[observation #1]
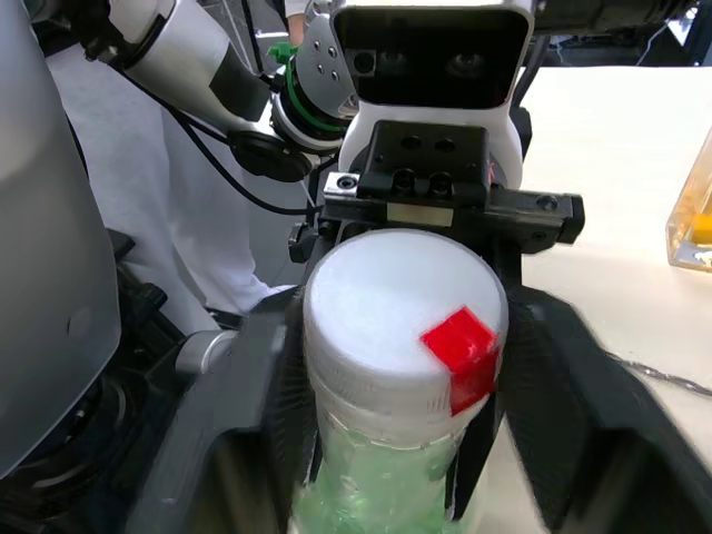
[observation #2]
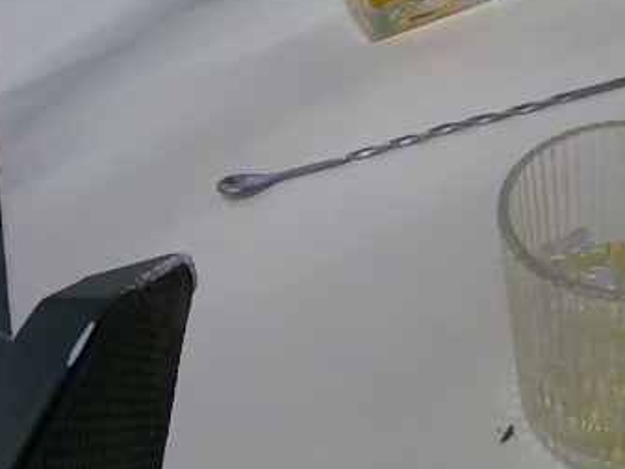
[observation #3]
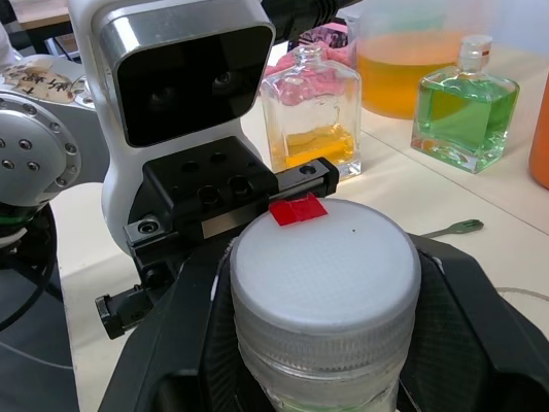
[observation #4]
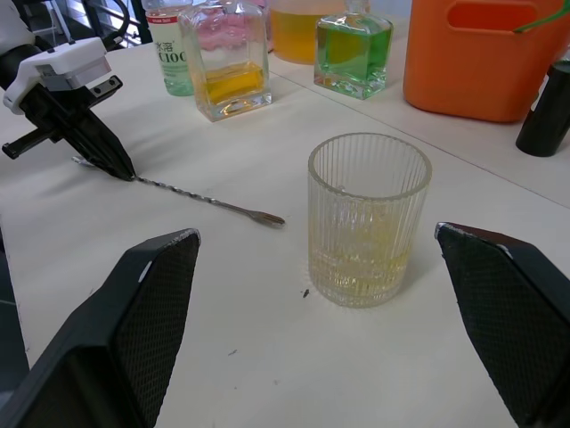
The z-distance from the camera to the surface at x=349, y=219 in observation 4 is 7.0 inches.
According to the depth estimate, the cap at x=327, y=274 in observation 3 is 2.9 inches from the camera.
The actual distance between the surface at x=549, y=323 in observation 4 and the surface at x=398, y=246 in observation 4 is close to 5.3 inches.
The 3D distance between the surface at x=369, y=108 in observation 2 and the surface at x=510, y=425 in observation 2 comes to 8.0 inches.
